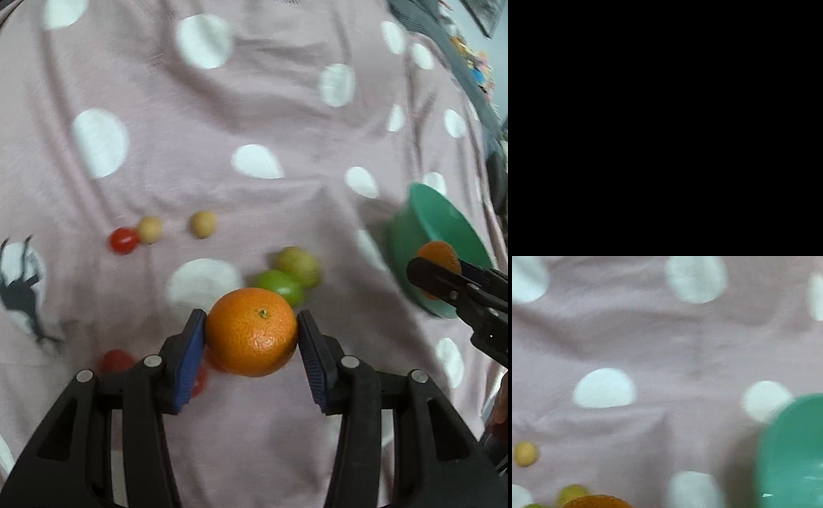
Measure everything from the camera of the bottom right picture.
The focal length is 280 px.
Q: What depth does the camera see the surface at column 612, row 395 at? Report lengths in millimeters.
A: Approximately 317 millimeters
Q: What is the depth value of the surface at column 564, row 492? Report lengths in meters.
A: Approximately 0.203 meters
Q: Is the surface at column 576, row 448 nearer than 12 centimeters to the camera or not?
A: No
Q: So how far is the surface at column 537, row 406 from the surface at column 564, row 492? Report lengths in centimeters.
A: Approximately 12.1 centimeters
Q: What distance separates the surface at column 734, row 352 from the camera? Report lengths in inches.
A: Approximately 13.7 inches
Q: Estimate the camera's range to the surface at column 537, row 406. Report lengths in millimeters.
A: Approximately 284 millimeters
